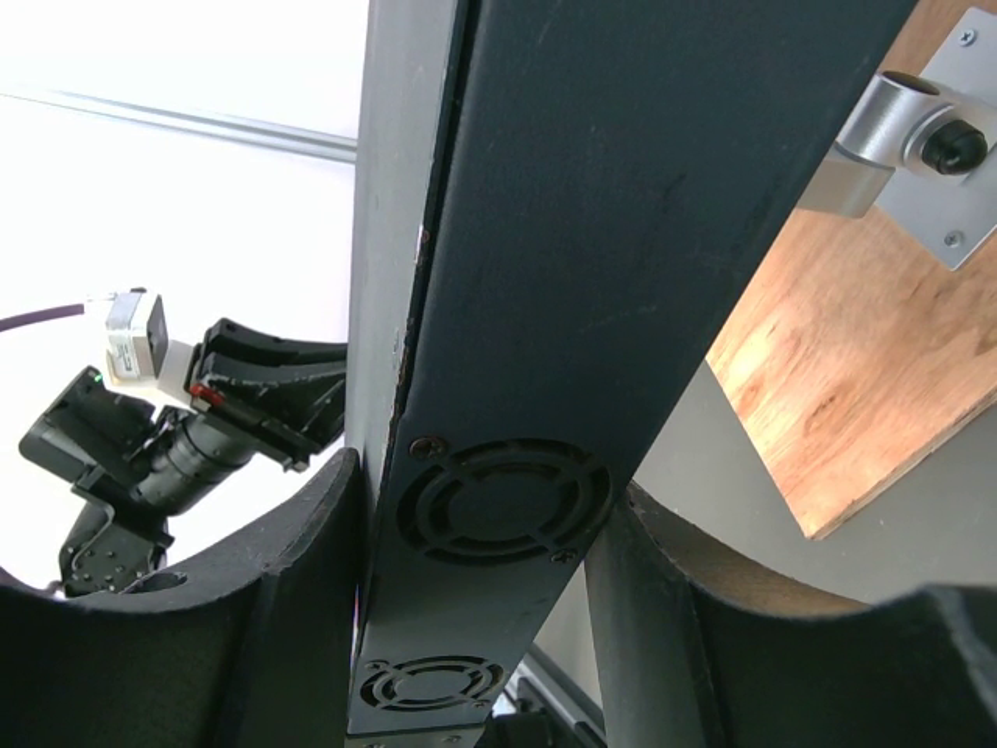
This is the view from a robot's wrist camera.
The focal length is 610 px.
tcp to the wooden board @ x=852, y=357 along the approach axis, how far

About 0.165 m

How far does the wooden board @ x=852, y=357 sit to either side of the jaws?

0.220 m right

